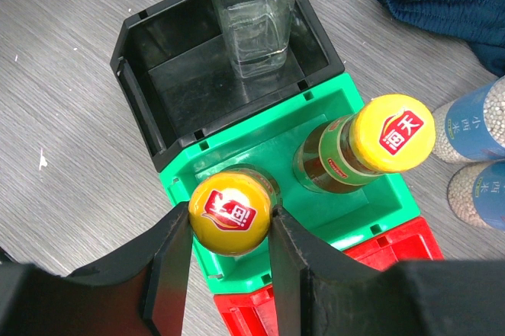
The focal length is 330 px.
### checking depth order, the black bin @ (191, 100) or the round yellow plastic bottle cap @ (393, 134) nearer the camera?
The round yellow plastic bottle cap.

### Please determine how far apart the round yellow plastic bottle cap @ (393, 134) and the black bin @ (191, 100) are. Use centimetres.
24.0 centimetres.

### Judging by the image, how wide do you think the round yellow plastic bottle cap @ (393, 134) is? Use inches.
1.3 inches.

